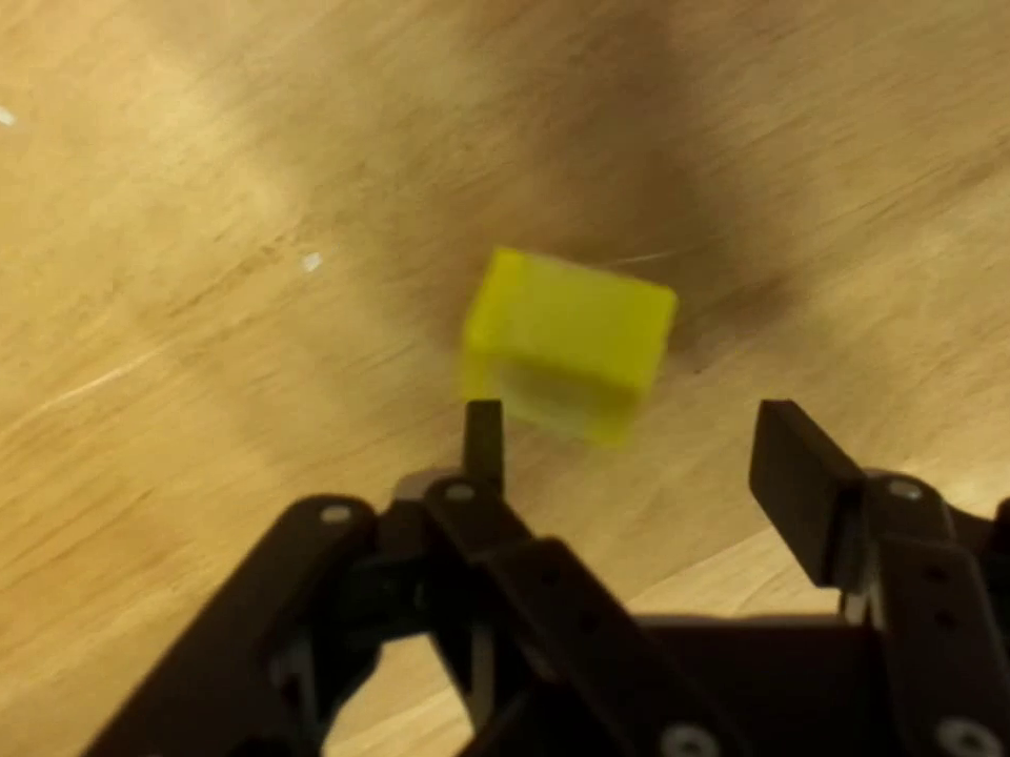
> What is the distance between the yellow block near [569, 326] and the pale wooden table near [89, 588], measured point to point? Use centimetres.
Approximately 17.7 cm.
> Which is further into the scene, the yellow block or the pale wooden table?
The pale wooden table.
> Is the yellow block small enough across to fit a 7.1 cm opening?
Yes.
